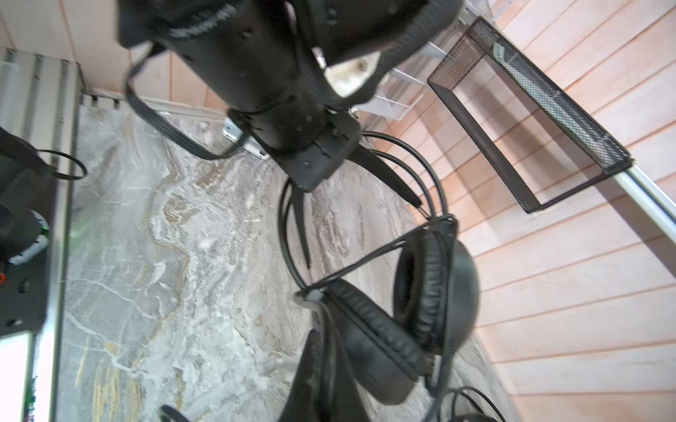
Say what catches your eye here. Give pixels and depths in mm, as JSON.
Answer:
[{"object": "smooth-cupped headset", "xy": [431, 292], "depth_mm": 182}]

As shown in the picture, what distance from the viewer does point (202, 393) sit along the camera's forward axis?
286 mm

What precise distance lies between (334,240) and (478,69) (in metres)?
0.532

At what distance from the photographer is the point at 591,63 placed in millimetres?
438

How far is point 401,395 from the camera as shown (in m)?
0.172

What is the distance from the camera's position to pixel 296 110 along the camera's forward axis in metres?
0.147

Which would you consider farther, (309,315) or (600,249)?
(600,249)

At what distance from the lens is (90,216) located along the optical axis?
32.0 centimetres

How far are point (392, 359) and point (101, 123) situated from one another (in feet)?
1.713

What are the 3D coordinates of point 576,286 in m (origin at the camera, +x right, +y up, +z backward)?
(0.505, -0.148, -0.467)

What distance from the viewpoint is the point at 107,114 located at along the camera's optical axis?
402mm

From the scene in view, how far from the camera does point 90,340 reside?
0.864 ft

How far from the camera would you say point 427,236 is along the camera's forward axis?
0.207m

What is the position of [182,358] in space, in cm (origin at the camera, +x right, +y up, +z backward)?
(-17.1, -17.7, -29.3)

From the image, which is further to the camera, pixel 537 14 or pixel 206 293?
pixel 537 14

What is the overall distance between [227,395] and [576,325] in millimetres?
647

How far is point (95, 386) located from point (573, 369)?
78.7 centimetres

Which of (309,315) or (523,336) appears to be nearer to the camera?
(309,315)
